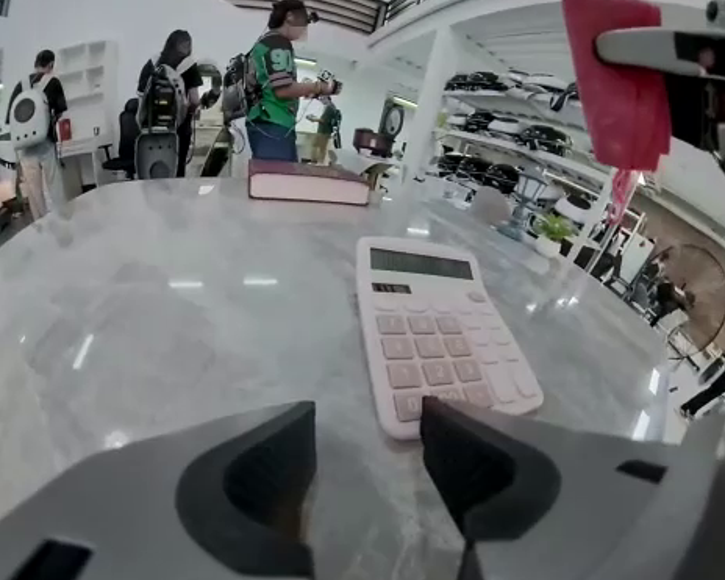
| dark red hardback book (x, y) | (310,182) |
